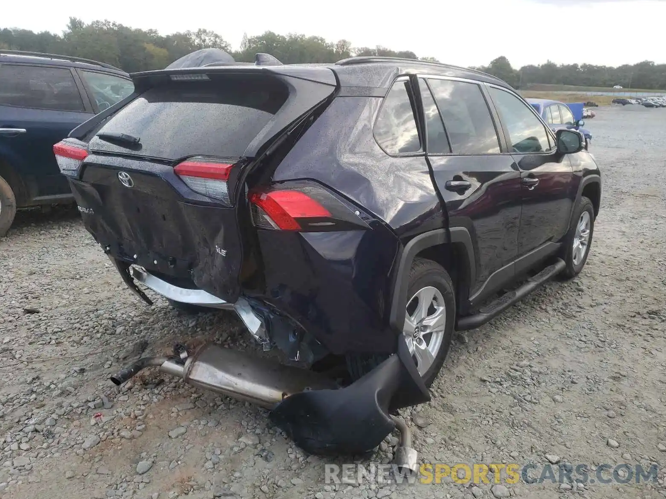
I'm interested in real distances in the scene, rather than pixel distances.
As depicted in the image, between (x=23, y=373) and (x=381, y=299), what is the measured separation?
7.52 ft

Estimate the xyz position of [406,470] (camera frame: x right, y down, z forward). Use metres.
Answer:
(0.34, 1.02, 2.38)

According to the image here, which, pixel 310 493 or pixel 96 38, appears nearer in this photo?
pixel 310 493

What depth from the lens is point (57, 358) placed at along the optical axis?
3.30 metres

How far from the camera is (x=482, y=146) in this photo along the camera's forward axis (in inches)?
127

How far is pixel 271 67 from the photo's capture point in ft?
8.03

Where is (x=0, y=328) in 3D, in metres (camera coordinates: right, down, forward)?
(-2.35, 0.56, 3.67)

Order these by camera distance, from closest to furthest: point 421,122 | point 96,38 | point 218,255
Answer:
1. point 218,255
2. point 421,122
3. point 96,38

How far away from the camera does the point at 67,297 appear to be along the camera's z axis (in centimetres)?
420

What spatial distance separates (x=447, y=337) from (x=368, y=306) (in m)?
0.91

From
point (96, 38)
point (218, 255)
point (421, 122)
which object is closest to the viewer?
point (218, 255)

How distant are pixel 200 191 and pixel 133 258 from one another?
0.84 m

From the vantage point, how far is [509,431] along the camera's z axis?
8.80 feet

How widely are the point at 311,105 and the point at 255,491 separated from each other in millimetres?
1710

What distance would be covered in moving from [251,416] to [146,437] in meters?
0.53

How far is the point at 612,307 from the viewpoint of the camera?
165 inches

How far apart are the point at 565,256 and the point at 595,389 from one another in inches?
65.9

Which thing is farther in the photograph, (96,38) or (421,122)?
(96,38)

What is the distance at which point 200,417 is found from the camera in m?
2.73

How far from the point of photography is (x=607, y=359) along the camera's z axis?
133 inches

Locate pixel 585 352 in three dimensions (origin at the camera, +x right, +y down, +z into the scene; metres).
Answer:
(1.70, 0.69, 3.48)

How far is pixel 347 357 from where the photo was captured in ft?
8.15

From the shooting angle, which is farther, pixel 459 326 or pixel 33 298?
pixel 33 298
